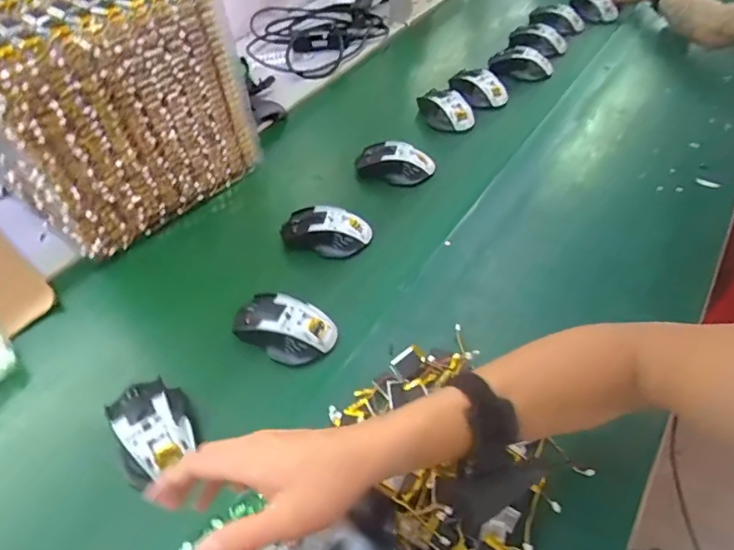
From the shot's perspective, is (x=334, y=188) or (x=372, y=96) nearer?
(x=334, y=188)

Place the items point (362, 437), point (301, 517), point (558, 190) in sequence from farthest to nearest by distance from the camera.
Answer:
point (558, 190) > point (362, 437) > point (301, 517)

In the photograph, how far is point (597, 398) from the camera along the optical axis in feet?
1.170

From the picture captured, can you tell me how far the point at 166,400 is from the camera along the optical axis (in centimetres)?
50.1

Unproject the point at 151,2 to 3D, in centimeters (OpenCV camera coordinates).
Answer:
(-25.0, -31.8, 60.5)

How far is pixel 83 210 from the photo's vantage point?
0.635 meters

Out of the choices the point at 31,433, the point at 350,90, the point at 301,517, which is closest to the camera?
the point at 301,517

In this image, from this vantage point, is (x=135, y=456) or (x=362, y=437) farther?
(x=135, y=456)

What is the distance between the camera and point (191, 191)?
743 mm

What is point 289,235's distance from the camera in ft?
2.236

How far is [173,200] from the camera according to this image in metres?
0.726

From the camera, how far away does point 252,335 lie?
1.845ft

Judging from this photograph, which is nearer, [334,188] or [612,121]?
[334,188]

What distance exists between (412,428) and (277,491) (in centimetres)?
9.5

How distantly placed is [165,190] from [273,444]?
1.593 feet

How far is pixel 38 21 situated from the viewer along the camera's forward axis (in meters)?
0.570

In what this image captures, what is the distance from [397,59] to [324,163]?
452 millimetres

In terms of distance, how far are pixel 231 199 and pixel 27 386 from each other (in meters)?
0.361

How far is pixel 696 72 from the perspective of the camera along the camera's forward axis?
96.8 centimetres

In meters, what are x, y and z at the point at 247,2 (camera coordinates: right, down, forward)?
(-0.318, -0.727, 1.386)

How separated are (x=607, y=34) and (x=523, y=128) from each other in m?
0.455

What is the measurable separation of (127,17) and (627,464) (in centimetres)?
68.8

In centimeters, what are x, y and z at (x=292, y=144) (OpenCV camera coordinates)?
(-12.1, -21.2, 84.0)
